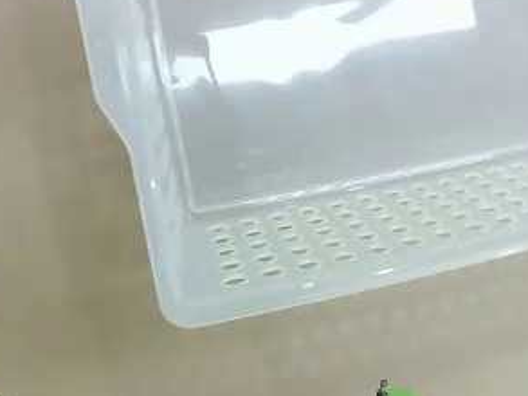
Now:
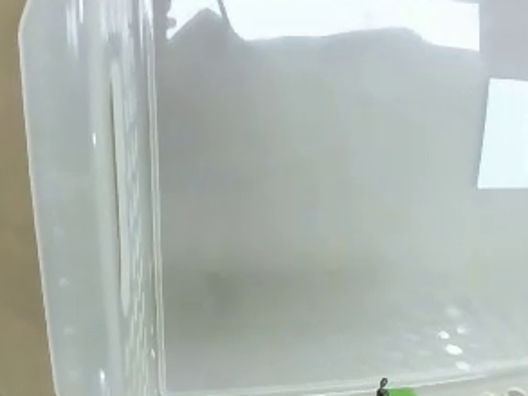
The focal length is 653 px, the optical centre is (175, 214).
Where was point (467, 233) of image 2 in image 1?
[412, 34]
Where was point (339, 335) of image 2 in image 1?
[329, 135]
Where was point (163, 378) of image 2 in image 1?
[191, 197]
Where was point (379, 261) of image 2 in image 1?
[345, 65]
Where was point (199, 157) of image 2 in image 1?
[186, 0]
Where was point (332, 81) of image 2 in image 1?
out of view
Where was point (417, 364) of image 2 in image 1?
[404, 157]
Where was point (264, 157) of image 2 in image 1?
out of view
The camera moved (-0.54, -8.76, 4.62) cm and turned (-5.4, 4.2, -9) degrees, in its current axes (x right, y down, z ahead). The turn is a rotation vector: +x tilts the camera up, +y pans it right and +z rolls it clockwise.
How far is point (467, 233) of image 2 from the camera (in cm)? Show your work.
In image 1: (412, 34)
Lens distortion: too large to triangulate
Depth ≈ 20.0 cm
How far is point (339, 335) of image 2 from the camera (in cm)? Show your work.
In image 1: (329, 135)
Lens distortion: too large to triangulate
Depth ≈ 21.0 cm
